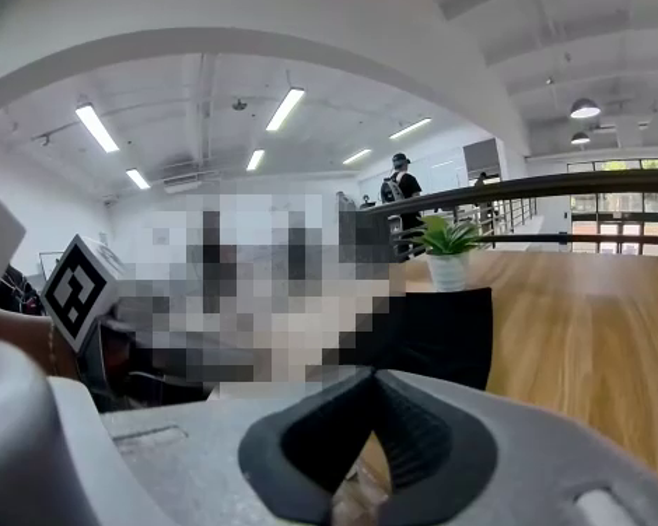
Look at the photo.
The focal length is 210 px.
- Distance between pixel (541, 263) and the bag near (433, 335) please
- ~45.5cm
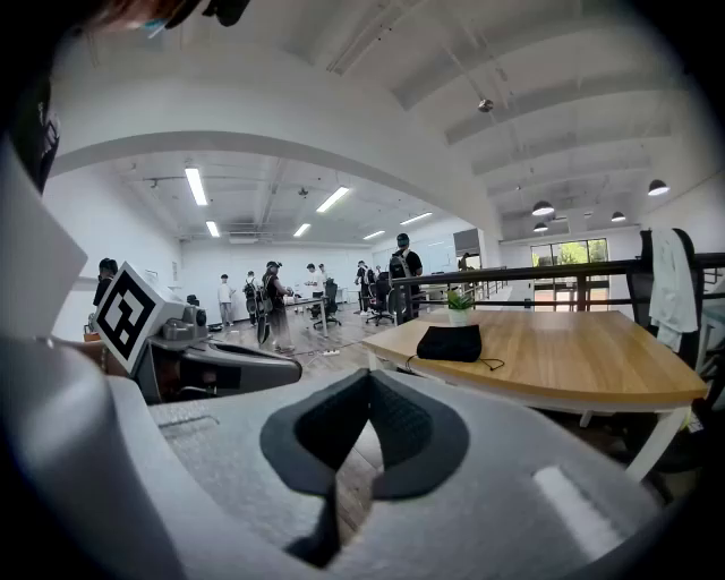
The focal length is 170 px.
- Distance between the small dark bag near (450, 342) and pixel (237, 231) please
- ~637.4cm
